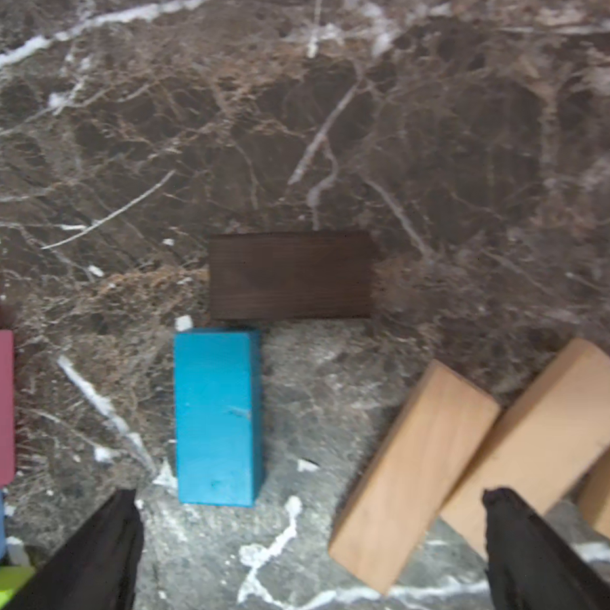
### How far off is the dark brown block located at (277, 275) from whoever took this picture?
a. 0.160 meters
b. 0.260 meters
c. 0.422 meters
a

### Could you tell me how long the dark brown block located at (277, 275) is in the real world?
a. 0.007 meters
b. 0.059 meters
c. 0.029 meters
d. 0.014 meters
b

